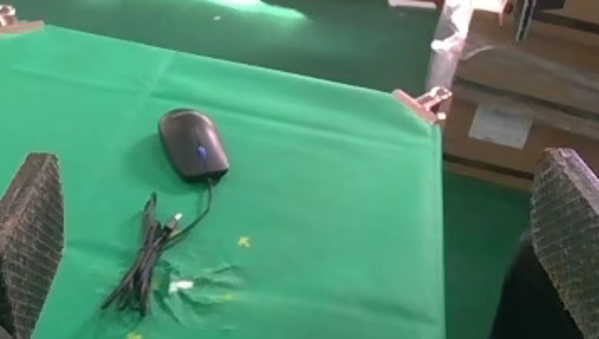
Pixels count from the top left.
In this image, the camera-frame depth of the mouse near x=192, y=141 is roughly seventy-five centimetres.
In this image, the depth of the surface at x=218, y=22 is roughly two hundred sixty-three centimetres.
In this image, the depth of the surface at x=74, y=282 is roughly sixty-one centimetres.
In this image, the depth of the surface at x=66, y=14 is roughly two hundred fifty-five centimetres.
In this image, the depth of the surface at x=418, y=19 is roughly two hundred eighty-three centimetres.
